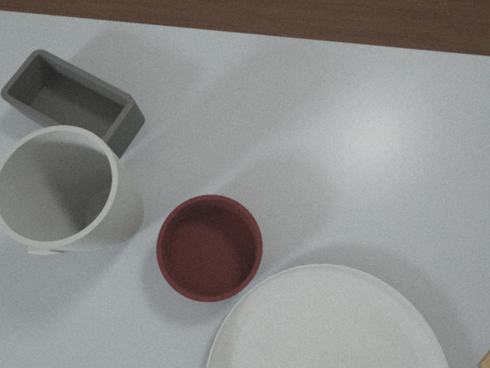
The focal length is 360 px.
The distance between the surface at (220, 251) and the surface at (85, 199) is 12.5 centimeters.
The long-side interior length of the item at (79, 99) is 9.7 centimeters.
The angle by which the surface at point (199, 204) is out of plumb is 1°.
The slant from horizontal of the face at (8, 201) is 89°.
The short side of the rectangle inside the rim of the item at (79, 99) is 4.6 centimeters.
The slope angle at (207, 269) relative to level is 0°.
